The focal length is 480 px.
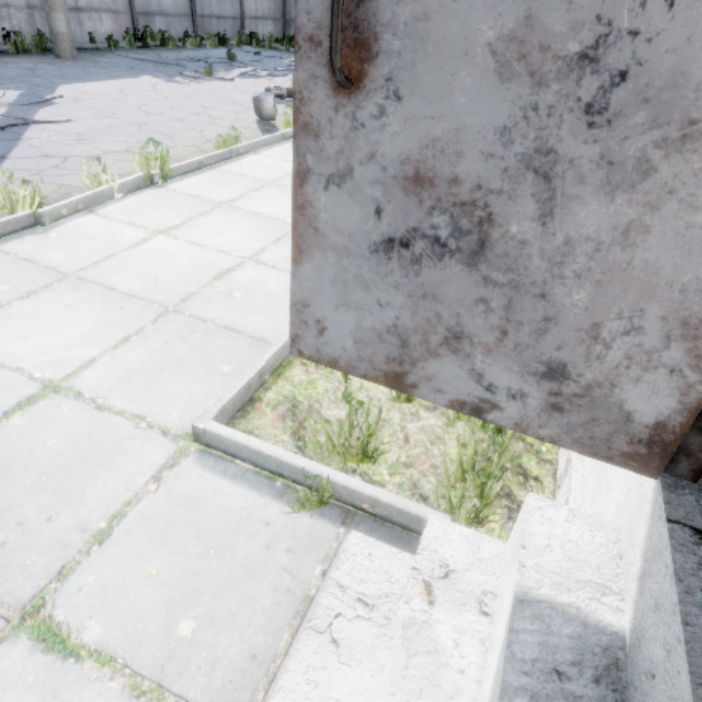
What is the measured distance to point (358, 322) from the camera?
4.80 ft

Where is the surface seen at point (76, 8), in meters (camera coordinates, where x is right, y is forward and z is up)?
(-7.77, 13.60, 9.79)

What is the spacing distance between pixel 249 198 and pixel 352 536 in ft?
15.6

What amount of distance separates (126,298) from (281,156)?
4348 mm

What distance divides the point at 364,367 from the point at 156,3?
19599 mm

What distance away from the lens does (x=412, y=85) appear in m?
1.03

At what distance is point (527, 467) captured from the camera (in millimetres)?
2885

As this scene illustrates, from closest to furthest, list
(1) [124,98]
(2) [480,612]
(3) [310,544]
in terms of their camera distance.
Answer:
(2) [480,612], (3) [310,544], (1) [124,98]

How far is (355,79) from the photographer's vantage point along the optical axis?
1.07 metres

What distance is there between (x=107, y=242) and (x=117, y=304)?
1.13 m

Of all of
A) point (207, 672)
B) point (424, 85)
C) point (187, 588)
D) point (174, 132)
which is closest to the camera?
point (424, 85)

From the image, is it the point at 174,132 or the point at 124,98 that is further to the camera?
the point at 124,98

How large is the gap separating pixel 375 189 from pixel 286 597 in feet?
6.05

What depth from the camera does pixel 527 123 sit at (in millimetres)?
968

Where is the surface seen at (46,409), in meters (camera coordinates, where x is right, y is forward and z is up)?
(-1.74, 3.03, -0.32)

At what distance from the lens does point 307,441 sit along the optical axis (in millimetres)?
2951

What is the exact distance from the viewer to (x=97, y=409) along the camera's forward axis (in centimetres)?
306

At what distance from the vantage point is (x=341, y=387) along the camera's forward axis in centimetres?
334

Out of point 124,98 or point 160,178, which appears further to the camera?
point 124,98

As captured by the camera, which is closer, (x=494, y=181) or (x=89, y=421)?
(x=494, y=181)

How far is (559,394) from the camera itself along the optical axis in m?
1.31

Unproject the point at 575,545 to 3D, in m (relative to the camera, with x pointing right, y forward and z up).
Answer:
(0.70, 1.50, -0.59)

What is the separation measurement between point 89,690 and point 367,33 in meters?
2.36
